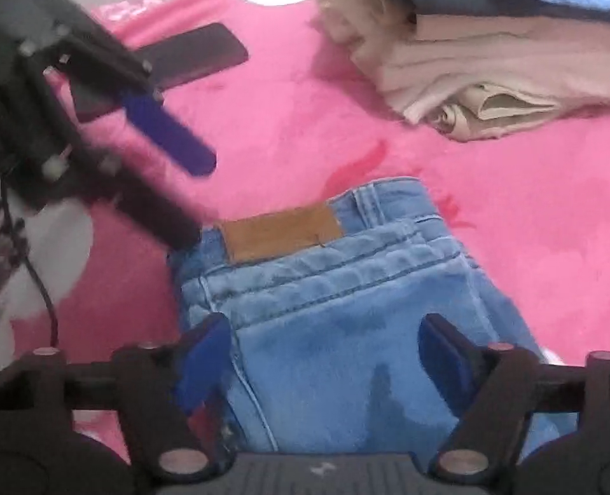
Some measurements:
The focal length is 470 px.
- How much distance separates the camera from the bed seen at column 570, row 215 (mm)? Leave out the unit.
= 329
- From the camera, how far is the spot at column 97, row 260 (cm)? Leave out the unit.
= 30.0
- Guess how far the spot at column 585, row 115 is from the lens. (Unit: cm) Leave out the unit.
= 38.3
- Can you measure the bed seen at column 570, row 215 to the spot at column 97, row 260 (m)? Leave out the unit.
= 0.349
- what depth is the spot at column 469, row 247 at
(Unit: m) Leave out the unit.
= 0.317
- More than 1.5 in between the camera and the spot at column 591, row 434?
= Yes.
